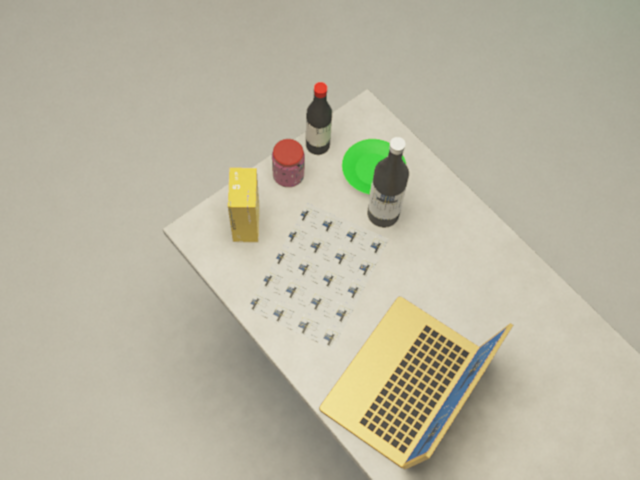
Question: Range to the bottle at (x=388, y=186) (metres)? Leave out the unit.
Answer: 1.77

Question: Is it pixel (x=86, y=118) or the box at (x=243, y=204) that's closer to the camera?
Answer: box at (x=243, y=204)

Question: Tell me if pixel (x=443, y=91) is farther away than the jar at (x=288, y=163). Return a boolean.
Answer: true

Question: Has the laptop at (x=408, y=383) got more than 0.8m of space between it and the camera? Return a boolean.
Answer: true

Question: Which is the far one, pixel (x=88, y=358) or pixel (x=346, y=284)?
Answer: pixel (x=88, y=358)

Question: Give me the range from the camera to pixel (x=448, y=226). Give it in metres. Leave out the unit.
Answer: 1.94

